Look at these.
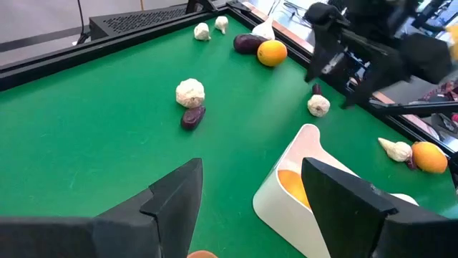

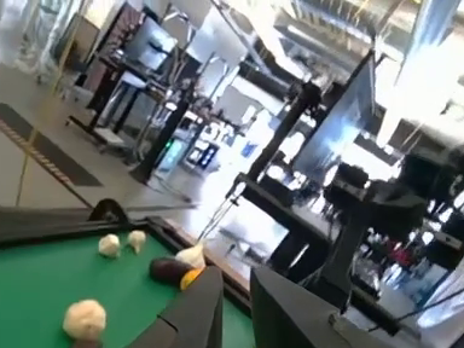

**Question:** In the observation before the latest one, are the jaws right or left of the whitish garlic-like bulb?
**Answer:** left

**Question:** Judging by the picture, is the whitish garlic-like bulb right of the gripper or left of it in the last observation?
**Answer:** left

